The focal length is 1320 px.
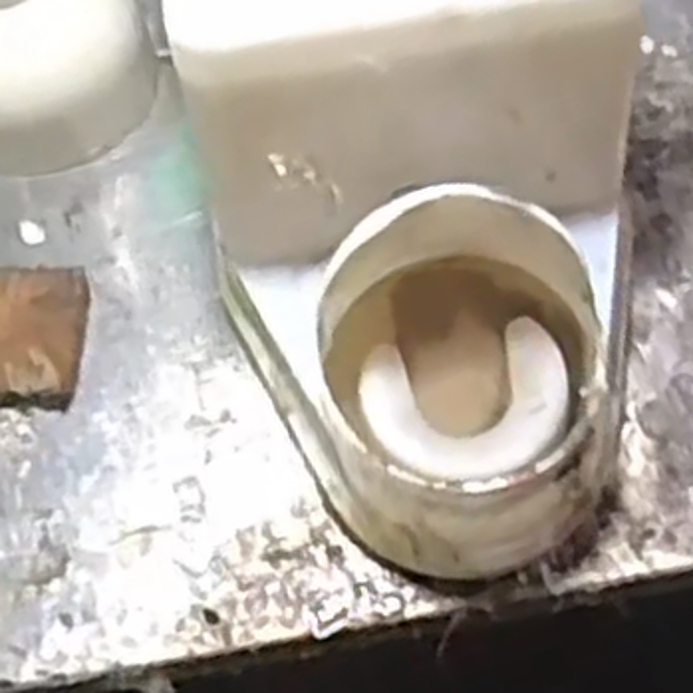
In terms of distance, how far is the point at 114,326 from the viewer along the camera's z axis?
47.6 centimetres

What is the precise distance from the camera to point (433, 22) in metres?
0.340

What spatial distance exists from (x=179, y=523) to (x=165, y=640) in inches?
1.50

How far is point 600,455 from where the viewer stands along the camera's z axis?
42.3 centimetres

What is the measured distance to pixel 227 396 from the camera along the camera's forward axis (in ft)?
1.515

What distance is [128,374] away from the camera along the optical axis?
468mm

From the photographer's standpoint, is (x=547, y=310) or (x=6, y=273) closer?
(x=547, y=310)

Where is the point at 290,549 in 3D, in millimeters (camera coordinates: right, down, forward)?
(-17, 65, 435)

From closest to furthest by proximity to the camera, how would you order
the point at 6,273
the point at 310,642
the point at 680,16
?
1. the point at 310,642
2. the point at 6,273
3. the point at 680,16

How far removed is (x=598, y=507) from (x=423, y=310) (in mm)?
87

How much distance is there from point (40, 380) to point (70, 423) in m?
0.019

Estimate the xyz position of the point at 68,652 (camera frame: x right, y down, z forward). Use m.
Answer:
(-0.086, 0.094, 0.427)

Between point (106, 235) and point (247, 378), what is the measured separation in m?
0.081

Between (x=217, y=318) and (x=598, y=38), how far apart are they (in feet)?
0.591

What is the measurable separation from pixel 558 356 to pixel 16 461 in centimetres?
18.5

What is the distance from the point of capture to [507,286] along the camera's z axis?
0.439 meters

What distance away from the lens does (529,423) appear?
1.317ft

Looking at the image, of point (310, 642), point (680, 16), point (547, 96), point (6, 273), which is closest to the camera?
point (547, 96)

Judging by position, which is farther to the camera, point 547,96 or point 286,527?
point 286,527

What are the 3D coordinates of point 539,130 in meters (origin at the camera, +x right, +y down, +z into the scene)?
(0.058, -0.066, 0.393)

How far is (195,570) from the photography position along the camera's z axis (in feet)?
1.429

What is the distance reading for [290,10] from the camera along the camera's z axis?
13.62 inches
